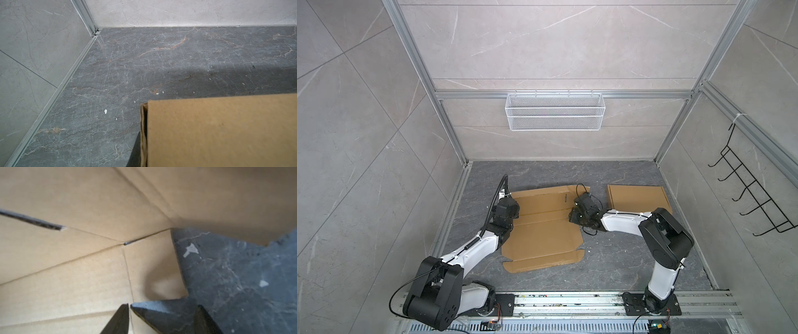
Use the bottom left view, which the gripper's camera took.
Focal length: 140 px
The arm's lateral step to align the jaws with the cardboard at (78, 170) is 2.4 cm left.
